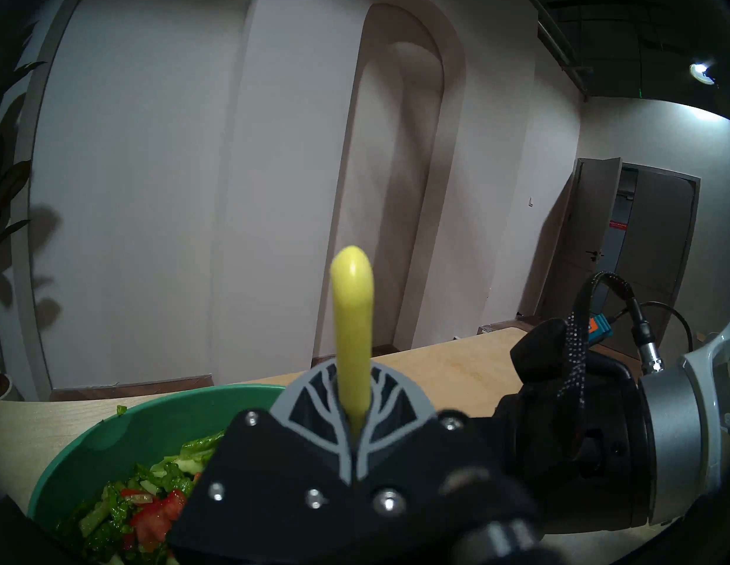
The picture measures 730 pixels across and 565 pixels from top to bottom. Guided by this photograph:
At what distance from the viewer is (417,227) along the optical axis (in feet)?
6.579

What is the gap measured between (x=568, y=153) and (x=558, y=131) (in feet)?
1.512

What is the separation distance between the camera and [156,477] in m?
0.158

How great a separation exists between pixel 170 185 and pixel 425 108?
1562 millimetres

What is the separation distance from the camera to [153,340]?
1228mm

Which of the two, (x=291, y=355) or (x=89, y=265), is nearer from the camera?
(x=89, y=265)

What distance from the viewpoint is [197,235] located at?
1.213 meters

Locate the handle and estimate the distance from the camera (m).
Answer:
(352, 317), 0.077 m

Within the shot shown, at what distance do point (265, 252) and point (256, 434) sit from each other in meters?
1.263

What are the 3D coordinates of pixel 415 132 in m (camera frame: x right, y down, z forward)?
(0.329, -0.964, 1.768)

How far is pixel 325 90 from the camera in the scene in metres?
1.176

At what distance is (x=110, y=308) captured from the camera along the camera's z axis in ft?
3.555

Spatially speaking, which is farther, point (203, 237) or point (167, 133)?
point (203, 237)

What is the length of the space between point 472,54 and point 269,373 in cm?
227.7

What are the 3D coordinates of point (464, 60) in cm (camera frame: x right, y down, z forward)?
(62.3, -138.3, 158.9)

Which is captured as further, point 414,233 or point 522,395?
point 414,233

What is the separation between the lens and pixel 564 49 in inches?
97.32

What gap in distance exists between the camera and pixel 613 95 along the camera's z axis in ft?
9.349
